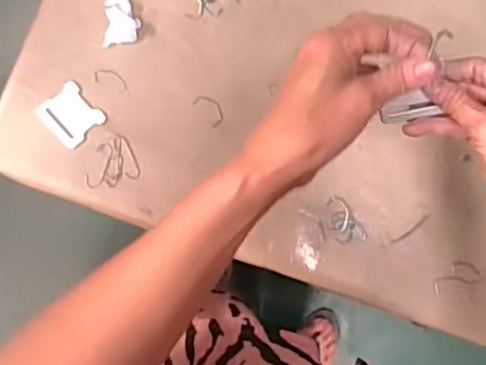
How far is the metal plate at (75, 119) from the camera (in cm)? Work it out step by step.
Edge pixels: (46, 99), (84, 141)
Actual size ≈ 5.3 cm
Apparent size = √((84 − 46)² + (141 − 99)²) = 57 px
Focal length ≈ 610 px
Distance from the camera = focal length × actual size ÷ apparent size = 610 × 5.3 ÷ 57 = 56.7 cm
